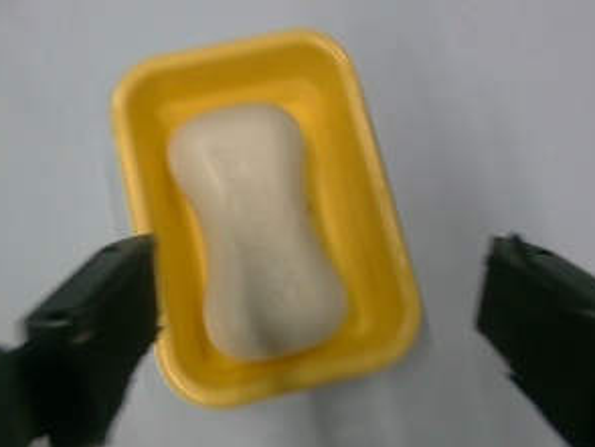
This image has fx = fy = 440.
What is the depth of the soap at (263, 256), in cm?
15.5
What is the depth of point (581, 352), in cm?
6.9
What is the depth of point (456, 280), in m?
0.194
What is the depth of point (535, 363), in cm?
7.9
